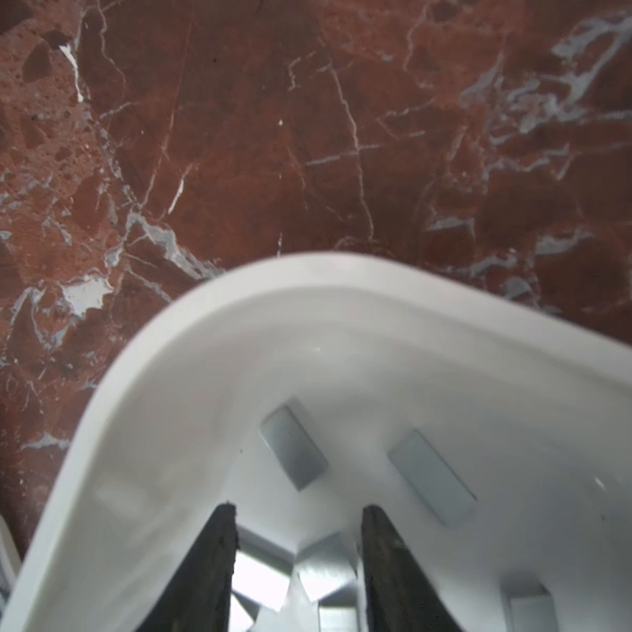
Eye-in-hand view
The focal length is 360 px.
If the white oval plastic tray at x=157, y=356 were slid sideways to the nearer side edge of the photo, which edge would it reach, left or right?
left
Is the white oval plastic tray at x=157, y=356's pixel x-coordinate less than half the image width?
yes
